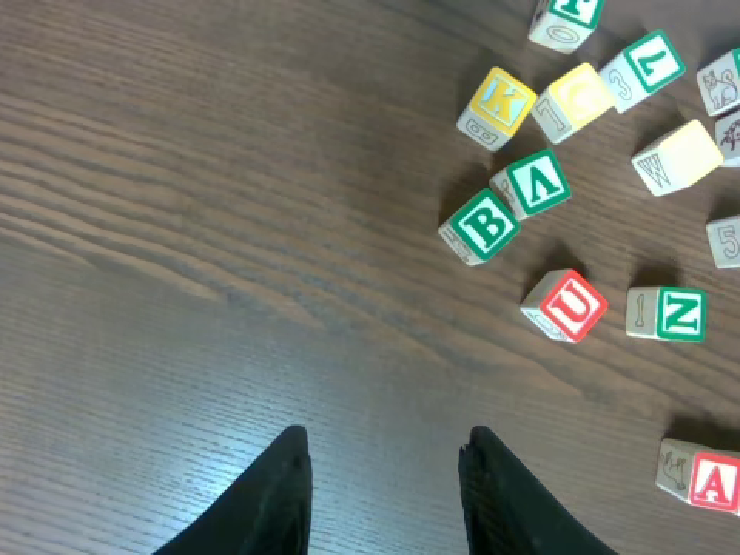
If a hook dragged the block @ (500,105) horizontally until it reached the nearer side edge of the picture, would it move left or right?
right
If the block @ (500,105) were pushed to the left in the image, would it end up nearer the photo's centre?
yes
